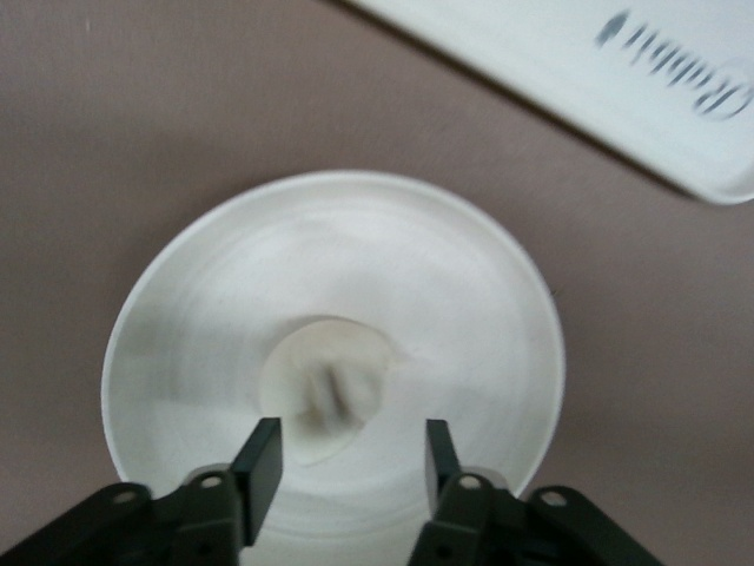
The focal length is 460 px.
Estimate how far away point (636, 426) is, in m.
0.252
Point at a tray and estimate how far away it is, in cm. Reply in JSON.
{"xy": [589, 60], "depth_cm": 19.3}
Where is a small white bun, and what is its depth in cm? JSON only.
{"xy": [324, 382], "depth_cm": 20.6}
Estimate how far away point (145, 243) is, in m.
0.186
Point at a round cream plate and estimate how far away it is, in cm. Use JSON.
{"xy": [190, 296], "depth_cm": 18.4}
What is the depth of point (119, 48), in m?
0.166
